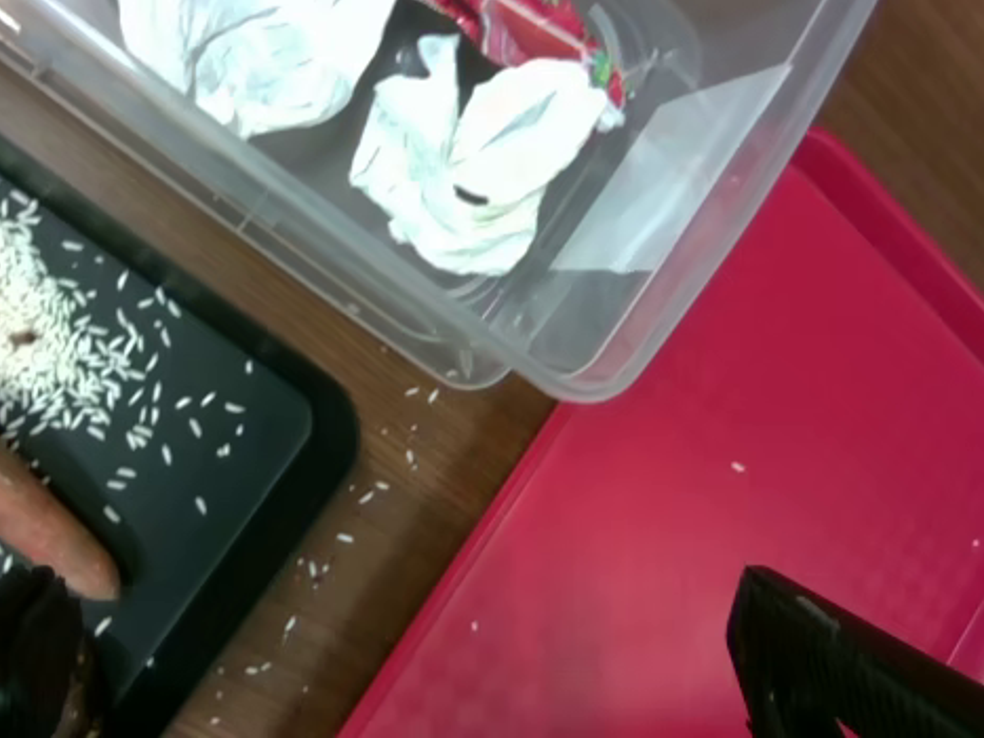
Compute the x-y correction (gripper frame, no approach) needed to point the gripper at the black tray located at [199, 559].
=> Left: 7.7 cm, then down: 10.9 cm
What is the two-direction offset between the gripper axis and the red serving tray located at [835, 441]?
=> Right: 21.4 cm, then down: 11.2 cm
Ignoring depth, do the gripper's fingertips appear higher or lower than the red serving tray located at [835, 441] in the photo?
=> Lower
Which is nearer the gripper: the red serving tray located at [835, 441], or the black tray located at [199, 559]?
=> The black tray
